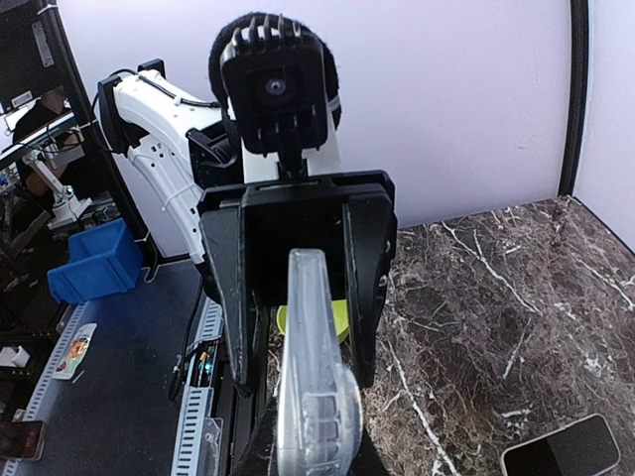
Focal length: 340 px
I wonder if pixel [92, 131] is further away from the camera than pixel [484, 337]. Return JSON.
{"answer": true}
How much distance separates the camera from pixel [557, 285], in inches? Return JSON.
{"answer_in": 18.1}
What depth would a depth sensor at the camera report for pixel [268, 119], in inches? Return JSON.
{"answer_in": 4.8}
